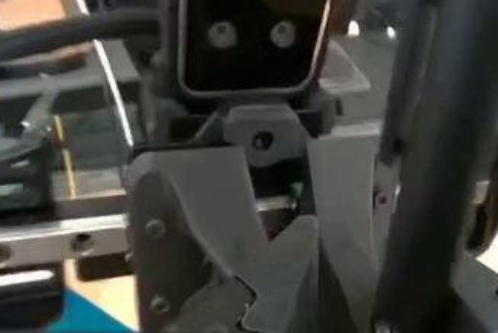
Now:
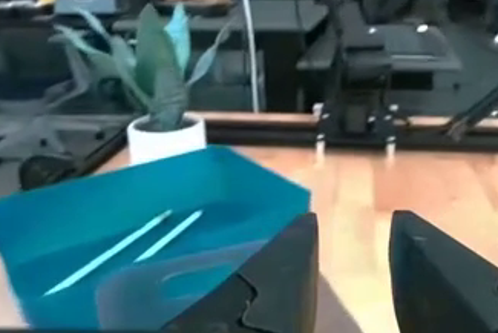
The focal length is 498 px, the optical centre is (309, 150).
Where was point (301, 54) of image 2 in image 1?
hidden
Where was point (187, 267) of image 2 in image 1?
out of view
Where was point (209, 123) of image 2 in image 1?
hidden
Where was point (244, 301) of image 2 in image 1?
on the gripper
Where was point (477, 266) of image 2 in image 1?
on the gripper
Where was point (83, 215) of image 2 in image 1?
out of view
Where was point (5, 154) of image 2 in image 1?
out of view
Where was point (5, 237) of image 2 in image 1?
out of view
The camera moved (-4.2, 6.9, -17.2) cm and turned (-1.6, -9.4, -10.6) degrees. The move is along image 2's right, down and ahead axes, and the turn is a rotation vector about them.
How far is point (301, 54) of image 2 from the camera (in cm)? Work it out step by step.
In image 1: hidden, so can't triangulate
Depth ≈ 111.1 cm
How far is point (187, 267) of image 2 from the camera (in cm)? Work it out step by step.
In image 1: out of view, so can't triangulate
Depth ≈ 34.8 cm
